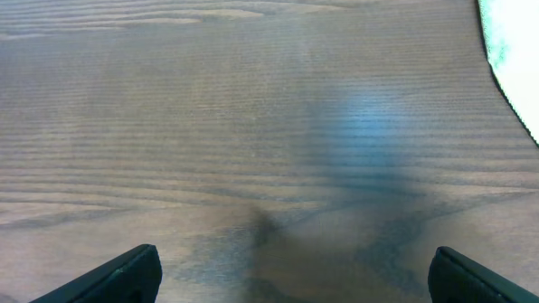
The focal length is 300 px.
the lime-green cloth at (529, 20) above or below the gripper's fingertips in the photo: above
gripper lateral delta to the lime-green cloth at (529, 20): 0.19 meters right
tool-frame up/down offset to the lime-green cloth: 0.07 meters up
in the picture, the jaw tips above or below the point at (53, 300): above
